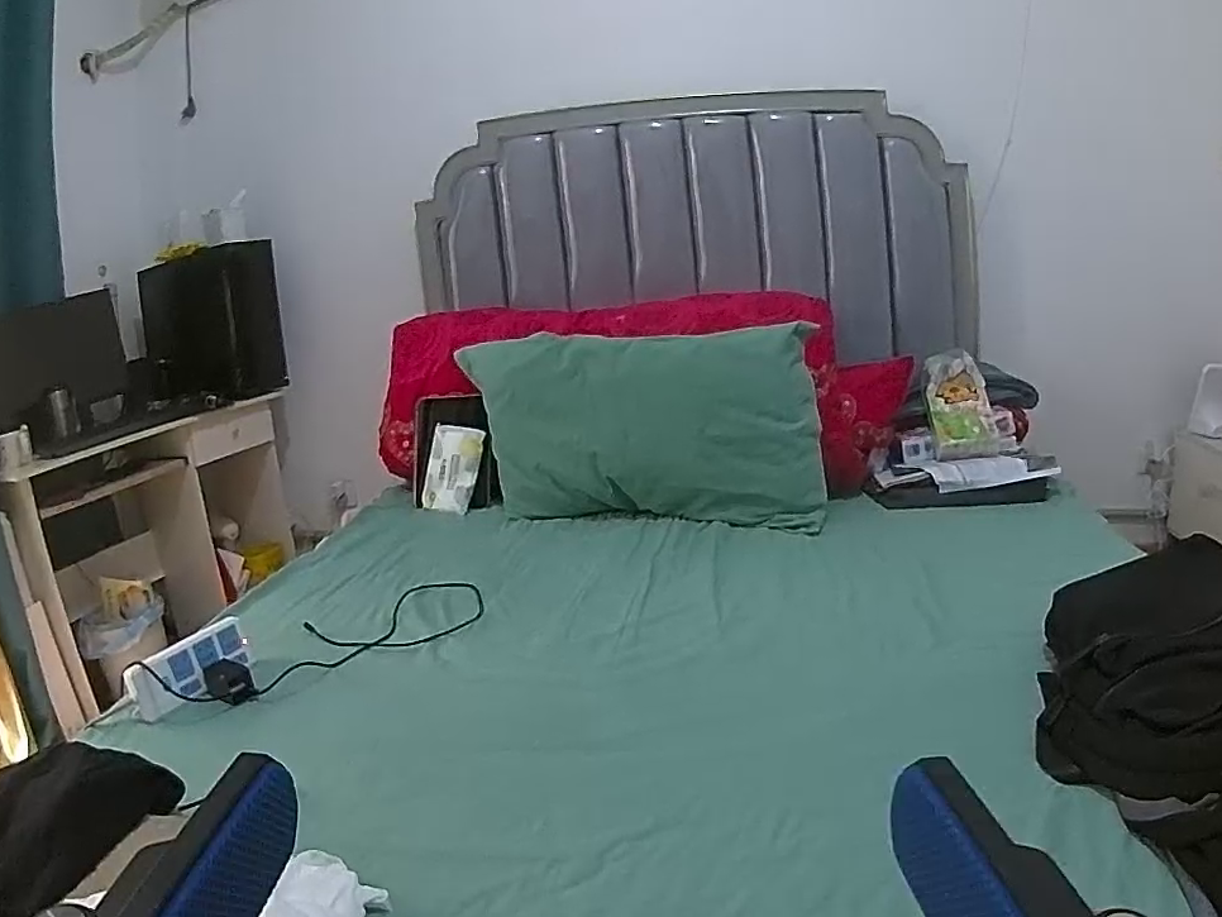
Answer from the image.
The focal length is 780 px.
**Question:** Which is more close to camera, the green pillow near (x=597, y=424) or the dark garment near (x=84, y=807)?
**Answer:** the dark garment

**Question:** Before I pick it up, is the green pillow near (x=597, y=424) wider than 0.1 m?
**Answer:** yes

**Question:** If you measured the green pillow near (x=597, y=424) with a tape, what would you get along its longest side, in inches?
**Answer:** around 24.7 in

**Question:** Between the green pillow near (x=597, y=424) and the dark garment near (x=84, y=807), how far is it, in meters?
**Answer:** around 1.088 m

